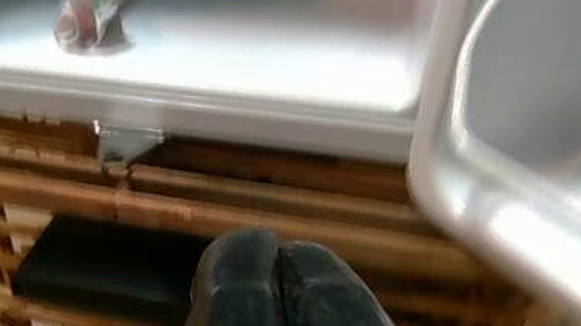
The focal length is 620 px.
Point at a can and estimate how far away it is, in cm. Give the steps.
Position in the image: (92, 3)
Edges: (60, 2), (124, 7)
Size in the image = √((124 − 60)² + (7 − 2)²) = 64 px
True size ≈ 4.8 cm
Distance from the camera = focal length × true size / size in the image = 620 × 4.8 / 64 = 46.5 cm
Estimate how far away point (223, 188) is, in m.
0.343
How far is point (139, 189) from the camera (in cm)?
35.8
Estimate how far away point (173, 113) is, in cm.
33.3
